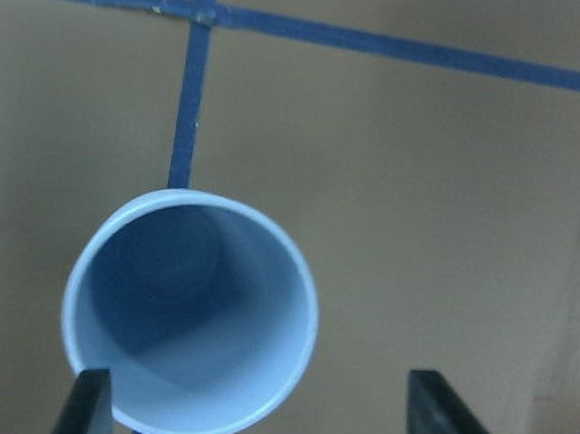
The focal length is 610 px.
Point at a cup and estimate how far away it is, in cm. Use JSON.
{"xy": [192, 298], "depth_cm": 29.6}
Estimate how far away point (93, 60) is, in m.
0.282
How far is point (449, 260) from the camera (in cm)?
31.5
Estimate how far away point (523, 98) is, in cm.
31.4
